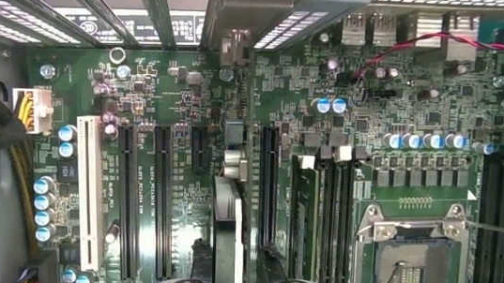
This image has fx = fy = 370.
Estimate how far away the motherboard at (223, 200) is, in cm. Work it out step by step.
Actual size ≈ 27.0 cm
Endpoints: (36, 206), (480, 193)
Size in the image = √((480 - 36)² + (206 - 193)²) = 444 px
Distance = focal length · actual size / size in the image = 370 · 27.0 / 444 = 22.5 cm
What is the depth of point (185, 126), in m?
0.21
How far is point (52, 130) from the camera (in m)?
0.21
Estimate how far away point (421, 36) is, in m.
0.18
